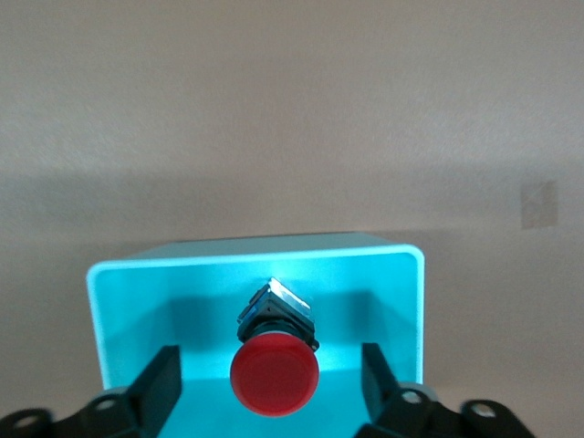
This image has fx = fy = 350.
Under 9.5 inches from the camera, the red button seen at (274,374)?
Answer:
Yes
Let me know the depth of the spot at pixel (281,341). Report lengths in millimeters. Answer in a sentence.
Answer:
Along the camera's viewing axis, the spot at pixel (281,341) is 146 millimeters out.
